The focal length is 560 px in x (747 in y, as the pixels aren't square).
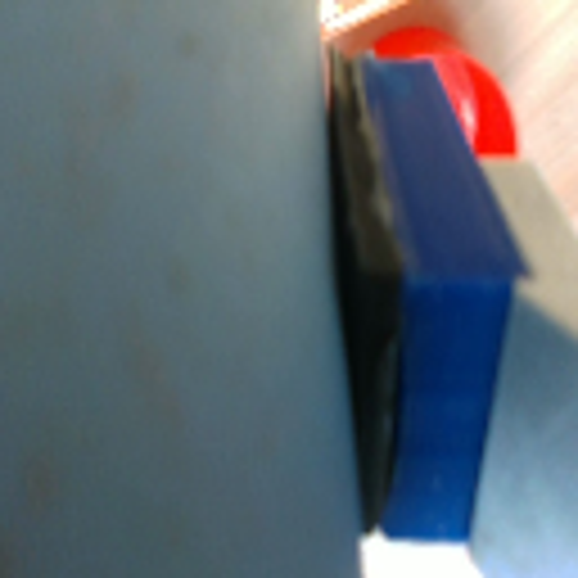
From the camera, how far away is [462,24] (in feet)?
1.027

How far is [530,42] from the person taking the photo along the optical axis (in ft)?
1.047

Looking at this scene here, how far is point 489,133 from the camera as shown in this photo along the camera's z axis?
0.324 meters

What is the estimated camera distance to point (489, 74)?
30.3 centimetres

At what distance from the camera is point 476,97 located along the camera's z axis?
32.4cm

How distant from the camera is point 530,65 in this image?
325mm

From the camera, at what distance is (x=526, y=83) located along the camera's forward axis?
1.087 ft
